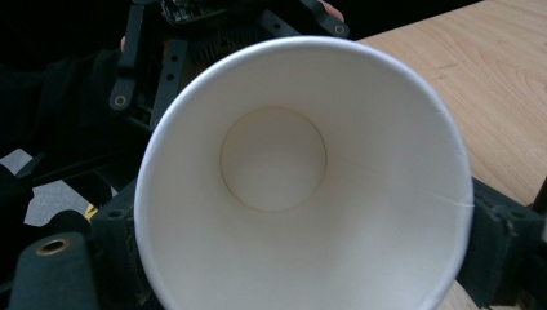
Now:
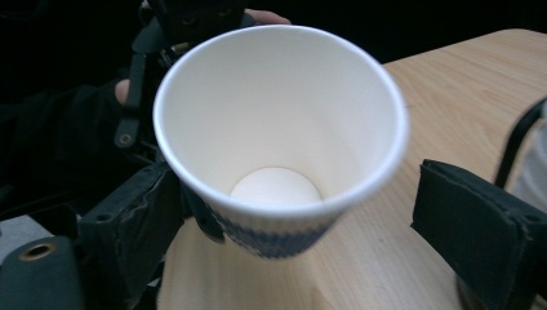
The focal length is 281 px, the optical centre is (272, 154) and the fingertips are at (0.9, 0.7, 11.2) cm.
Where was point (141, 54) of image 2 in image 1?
[139, 6]
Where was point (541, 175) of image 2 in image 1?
out of view
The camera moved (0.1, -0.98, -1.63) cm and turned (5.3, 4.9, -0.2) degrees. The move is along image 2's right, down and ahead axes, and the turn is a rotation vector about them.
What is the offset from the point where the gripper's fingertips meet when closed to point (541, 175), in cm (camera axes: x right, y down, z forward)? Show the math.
In image 1: out of view, so can't triangulate
Depth ≈ 11.9 cm
Right of the camera = (x - centre x) * depth / focal length = (541 - 272) * 11.9 / 281 = 11.4 cm
Down from the camera = (y - centre y) * depth / focal length = (175 - 154) * 11.9 / 281 = 0.9 cm
Offset = (right, down, depth) - fingertips = (11.4, 0.9, 11.9) - (0.9, 0.7, 11.2) = (10.5, 0.2, 0.7) cm
Would the fingertips close on that exact spot? no
